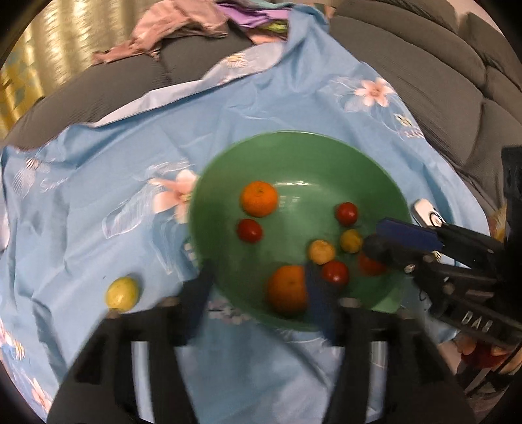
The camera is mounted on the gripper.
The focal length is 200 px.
### Would a gripper nudging the blue cloth near (x=95, y=240) straight to the image's closest side edge push it right or left?
Left.

### Keeping the red tomato near (x=249, y=230) visible while masking the yellow-green fruit near (x=122, y=295), from which side of the image should a card slide in: left or right?
Left.

### Would sliding the yellow-green fruit near (x=122, y=295) rightward in the image start closing the horizontal gap to the red tomato near (x=249, y=230)?
Yes.

### Stitching this image onto the right end of a panorama, would the blue cloth near (x=95, y=240) sit nearer the stitch line than the far edge?
Yes.

